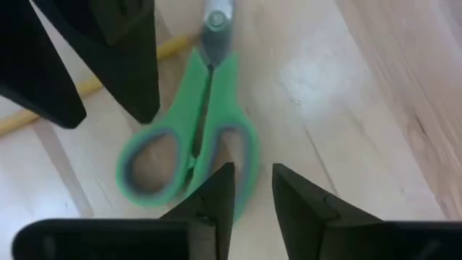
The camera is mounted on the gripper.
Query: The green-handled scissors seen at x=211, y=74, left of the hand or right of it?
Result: Left
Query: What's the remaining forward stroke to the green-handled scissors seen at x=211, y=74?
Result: Approximately 0.036 m
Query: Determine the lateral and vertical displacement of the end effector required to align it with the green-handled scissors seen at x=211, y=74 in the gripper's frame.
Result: Left by 0.022 m and up by 0.040 m
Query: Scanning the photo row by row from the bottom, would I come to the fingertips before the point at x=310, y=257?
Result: No
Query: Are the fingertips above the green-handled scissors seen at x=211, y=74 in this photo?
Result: No
